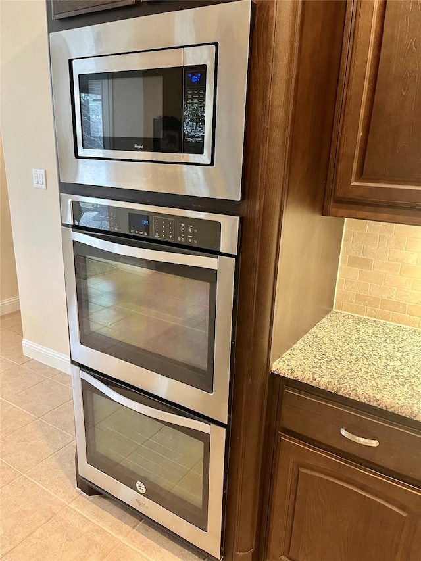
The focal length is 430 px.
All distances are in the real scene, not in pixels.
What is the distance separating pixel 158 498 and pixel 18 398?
1.36 meters

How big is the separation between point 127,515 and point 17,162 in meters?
2.01

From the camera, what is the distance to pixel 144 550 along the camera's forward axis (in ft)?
5.35

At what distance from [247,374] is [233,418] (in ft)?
0.52

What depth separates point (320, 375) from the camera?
1.21 meters

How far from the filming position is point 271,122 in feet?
3.34

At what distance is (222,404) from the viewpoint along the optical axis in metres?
1.28

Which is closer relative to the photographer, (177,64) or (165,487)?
(177,64)

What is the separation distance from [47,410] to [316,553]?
66.6 inches

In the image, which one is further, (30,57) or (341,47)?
(30,57)

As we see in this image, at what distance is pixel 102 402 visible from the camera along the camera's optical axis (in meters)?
1.65

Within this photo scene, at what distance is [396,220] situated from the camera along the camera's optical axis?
49.6 inches

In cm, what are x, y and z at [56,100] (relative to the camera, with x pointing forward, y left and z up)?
(138, 49, 57)

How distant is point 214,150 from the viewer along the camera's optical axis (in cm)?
108

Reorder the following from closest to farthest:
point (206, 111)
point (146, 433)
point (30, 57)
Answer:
point (206, 111)
point (146, 433)
point (30, 57)

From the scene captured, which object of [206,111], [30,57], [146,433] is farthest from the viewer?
[30,57]

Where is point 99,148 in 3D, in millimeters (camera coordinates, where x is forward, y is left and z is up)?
(1326, 339, 402)

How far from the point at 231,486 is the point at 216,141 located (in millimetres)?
1033

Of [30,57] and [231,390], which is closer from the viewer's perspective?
[231,390]

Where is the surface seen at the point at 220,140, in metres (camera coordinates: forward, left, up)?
(1.07, -0.02, 0.34)

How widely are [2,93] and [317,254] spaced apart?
6.95ft

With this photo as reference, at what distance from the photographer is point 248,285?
1.15 meters

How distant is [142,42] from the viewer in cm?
113
